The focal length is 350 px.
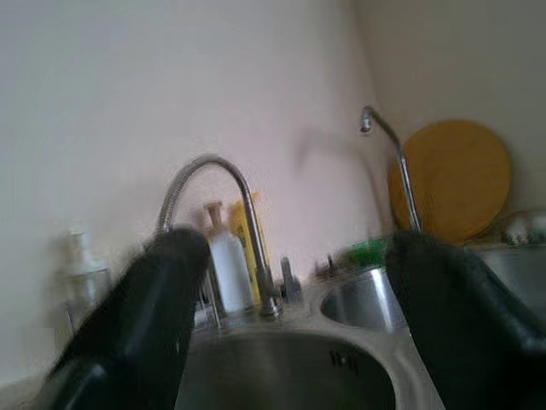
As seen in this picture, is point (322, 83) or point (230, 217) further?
point (322, 83)

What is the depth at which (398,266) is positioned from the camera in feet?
0.310

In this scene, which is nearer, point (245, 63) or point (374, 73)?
point (245, 63)

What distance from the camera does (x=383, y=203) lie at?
2.959 feet

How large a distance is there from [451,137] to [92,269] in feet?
2.631

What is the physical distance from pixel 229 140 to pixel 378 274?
399 mm

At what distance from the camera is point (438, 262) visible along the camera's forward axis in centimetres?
7.5

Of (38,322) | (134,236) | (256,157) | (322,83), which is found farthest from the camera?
(322,83)

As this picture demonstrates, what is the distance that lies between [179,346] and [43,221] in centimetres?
52.5

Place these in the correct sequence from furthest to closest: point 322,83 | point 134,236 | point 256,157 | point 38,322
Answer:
point 322,83 > point 256,157 > point 134,236 > point 38,322

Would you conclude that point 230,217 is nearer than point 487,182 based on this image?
Yes

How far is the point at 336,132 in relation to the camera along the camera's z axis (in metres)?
0.864

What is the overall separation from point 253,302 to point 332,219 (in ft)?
0.988

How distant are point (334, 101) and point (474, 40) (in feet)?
1.162

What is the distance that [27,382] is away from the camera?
0.459m

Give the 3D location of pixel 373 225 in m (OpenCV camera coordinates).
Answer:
(0.245, 0.051, 0.869)

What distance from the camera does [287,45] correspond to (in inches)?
33.04

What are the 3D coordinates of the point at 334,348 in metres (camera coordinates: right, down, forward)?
(0.071, 0.168, 0.411)

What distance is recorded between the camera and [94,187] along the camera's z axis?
0.545 m

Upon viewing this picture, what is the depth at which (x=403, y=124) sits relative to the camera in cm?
91.5

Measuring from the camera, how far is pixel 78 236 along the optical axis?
499mm

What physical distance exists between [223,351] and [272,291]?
11.3 centimetres

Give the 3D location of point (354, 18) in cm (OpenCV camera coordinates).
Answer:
(22.7, -53.2, 98.6)
